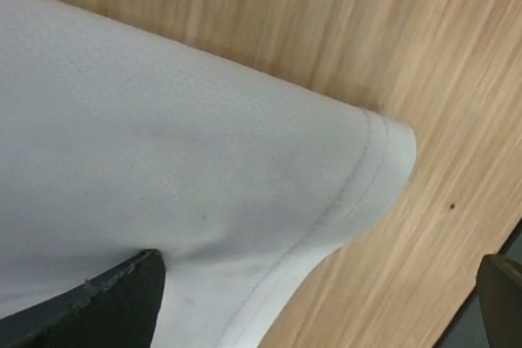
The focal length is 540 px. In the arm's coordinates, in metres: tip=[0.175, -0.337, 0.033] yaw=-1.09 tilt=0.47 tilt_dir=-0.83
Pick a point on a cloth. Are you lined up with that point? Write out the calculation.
Cloth: at (71, 140)
Going straight down, the gripper lands at: (300, 225)
Gap right in the picture: about -0.050 m
Gap up in the picture: about 0.046 m
Picture right, in the arm's axes = (cos(yaw), sin(yaw)) = (cos(-1.09), sin(-1.09)) = (0.462, -0.887)
Picture up, in the arm's axes = (-sin(yaw), cos(yaw)) = (0.887, 0.462)
Move = gap right * picture right + gap up * picture up = -0.050 * (0.462, -0.887) + 0.046 * (0.887, 0.462) = (0.018, 0.066) m
Goal = tip + move = (0.175, -0.337) + (0.018, 0.066) = (0.193, -0.271) m
Length of the move = sqrt(0.018^2 + 0.066^2) = 0.068 m
Lined up (within 0.02 m)? 0.068 >= 0.02, so no
